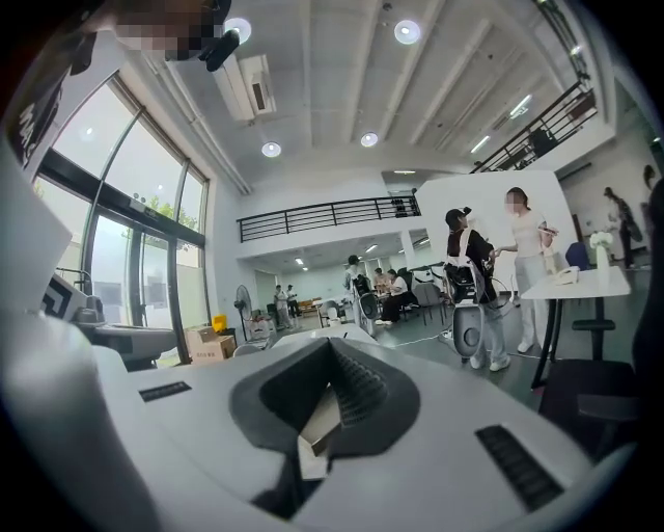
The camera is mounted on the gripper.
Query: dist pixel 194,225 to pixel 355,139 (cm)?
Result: 597.3
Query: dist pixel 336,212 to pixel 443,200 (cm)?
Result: 313.6
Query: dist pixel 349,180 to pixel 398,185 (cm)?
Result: 263.1
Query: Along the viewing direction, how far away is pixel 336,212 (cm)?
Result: 484.9
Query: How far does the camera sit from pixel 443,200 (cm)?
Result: 347.0
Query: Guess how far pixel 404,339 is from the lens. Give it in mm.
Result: 2233
